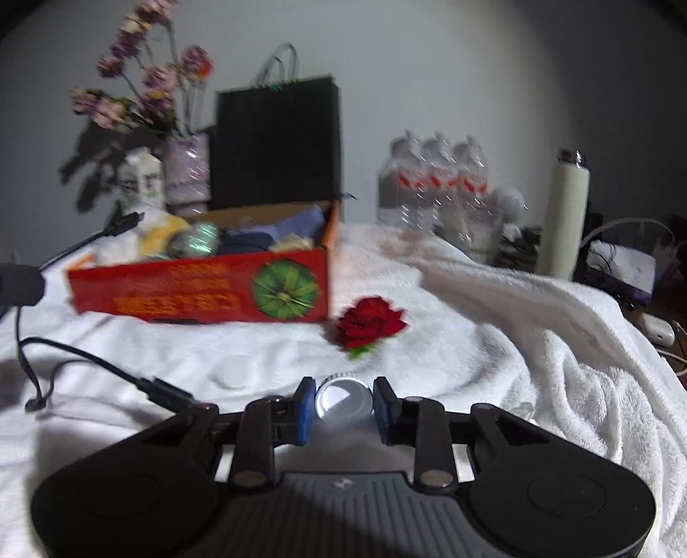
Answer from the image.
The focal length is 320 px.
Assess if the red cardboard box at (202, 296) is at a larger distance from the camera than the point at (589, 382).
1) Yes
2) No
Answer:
1) Yes
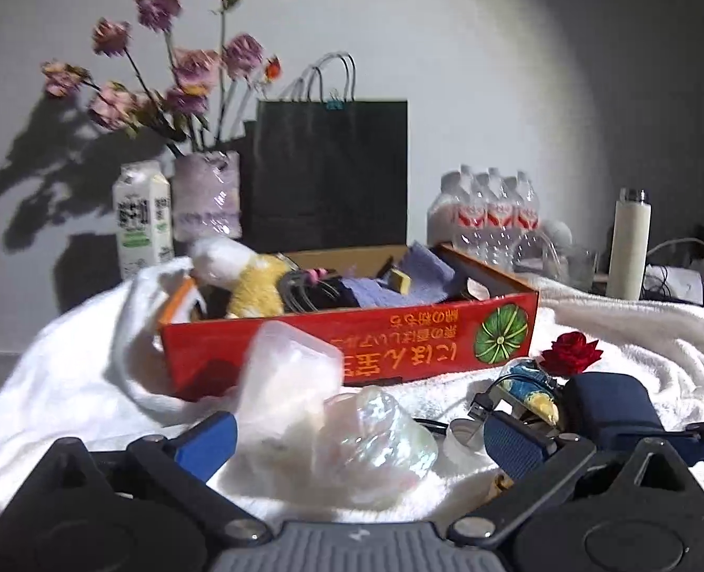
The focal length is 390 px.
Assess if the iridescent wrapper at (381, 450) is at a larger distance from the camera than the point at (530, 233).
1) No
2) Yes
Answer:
1) No
